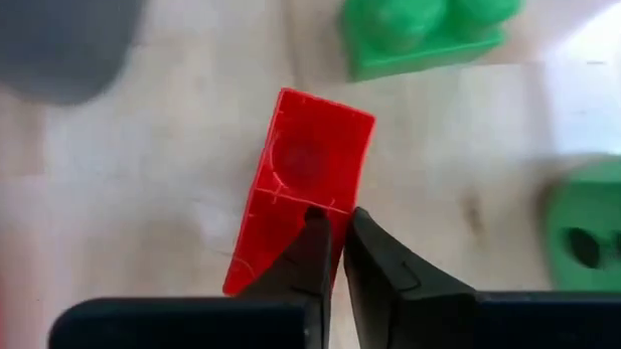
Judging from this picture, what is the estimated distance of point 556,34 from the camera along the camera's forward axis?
0.509ft

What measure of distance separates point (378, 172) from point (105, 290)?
0.117 m

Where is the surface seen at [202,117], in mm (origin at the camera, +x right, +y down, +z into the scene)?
(-43, -23, 131)

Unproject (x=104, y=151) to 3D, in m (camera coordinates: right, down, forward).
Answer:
(-0.080, -0.009, 0.126)

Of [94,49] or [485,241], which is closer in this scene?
[94,49]

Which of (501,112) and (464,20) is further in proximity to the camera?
(501,112)

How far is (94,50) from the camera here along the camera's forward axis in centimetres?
12.5

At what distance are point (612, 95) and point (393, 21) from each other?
0.130m

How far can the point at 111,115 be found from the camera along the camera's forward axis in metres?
0.127

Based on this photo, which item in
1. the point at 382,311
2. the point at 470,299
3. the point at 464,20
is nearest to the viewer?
the point at 470,299

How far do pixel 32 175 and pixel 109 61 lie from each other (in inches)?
2.03

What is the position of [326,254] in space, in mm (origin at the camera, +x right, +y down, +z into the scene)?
(4, 18, 75)

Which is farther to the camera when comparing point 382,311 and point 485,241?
point 485,241

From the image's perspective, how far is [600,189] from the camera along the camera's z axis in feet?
0.388

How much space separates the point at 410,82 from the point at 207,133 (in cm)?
8.9

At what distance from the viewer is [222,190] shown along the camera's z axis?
13.1 centimetres

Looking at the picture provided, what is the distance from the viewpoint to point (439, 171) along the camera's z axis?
14.4 cm

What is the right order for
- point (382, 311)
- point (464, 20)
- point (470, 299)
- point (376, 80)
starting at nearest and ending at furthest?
point (470, 299) < point (382, 311) < point (464, 20) < point (376, 80)

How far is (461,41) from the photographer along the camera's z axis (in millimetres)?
126

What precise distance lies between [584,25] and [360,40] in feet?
0.399

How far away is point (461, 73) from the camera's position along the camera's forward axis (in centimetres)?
14.7

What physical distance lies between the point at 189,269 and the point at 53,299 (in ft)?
0.163

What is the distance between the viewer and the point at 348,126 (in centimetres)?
10.4
